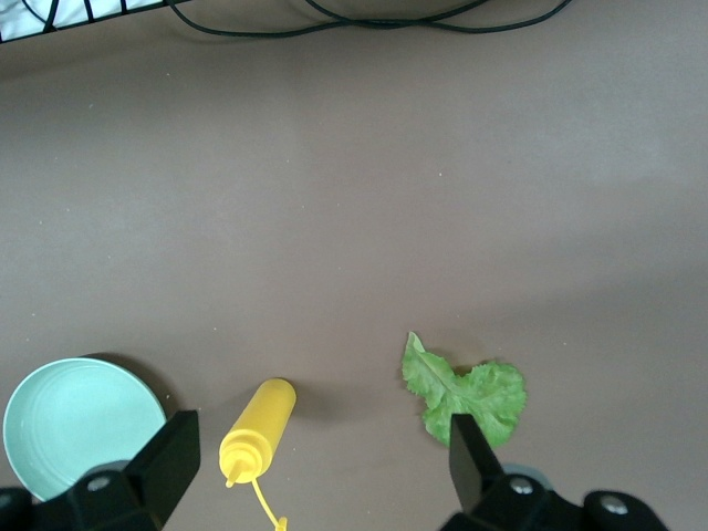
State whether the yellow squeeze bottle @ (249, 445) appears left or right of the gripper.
left
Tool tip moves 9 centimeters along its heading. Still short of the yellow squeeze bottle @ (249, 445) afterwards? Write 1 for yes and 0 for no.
1
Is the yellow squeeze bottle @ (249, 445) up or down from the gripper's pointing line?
down
